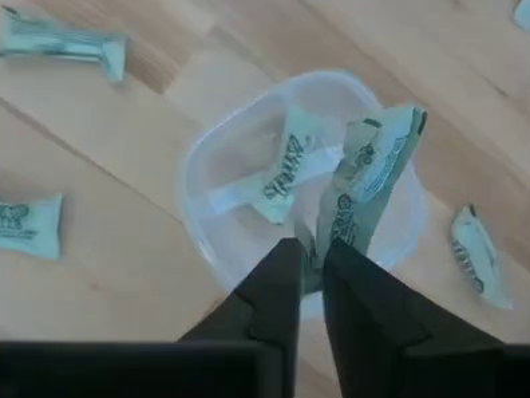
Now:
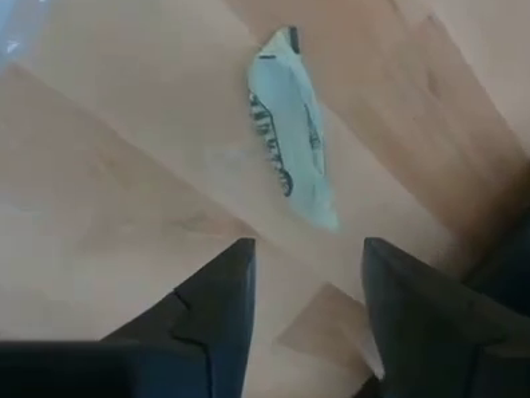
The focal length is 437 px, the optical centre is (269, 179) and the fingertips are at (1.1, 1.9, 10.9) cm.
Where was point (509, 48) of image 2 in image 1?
out of view
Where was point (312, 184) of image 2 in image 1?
[494, 285]
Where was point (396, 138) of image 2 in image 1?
out of view
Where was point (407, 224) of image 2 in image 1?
out of view
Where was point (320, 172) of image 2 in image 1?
[497, 278]
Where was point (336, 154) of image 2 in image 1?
[504, 268]
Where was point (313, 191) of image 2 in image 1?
[495, 289]
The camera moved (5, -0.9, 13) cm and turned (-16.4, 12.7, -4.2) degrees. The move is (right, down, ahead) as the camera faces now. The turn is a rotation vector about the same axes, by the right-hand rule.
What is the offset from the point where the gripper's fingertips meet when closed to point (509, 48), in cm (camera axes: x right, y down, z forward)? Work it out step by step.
Same point in image 1: out of view, so can't triangulate
Depth ≈ 14.9 cm
Right of the camera = (x - centre x) × depth / focal length = (509 - 269) × 14.9 / 437 = 8.2 cm
Down from the camera = (y - centre y) × depth / focal length = (48 - 179) × 14.9 / 437 = -4.5 cm
From the fingertips = (right, down, depth) - fingertips = (8.2, -4.5, 14.9) - (1.1, 1.9, 10.9) = (7.1, -6.4, 4.0) cm
Between the fingers? no
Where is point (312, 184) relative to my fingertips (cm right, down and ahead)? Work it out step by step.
Same point in image 1: (494, 285)
Lens distortion: small
With the camera's turn undone = (494, 285) rotated by (16.4, -12.7, 4.2) degrees = (374, 165)
Parallax in x = 374 - 312 = 62 px
Pixels from centre = 374 - 269 = 105 px
Depth = (focal length × move right - pixels from centre × move ahead) / parallax = (437 × 5 - 105 × 13) / 62 = (2185 - 1365) / 62 = 820 / 62 = 13.2 cm
Right of the camera = (x - centre x) × depth / focal length = (312 - 269) × 13.2 / 437 = 1.3 cm
Down from the camera = (y - centre y) × depth / focal length = (184 - 179) × 13.2 / 437 = 0.2 cm
From the fingertips = (right, down, depth) - fingertips = (1.3, 0.2, 13.2) - (1.1, 1.9, 10.9) = (0.2, -1.7, 2.3) cm
Between the fingers? no
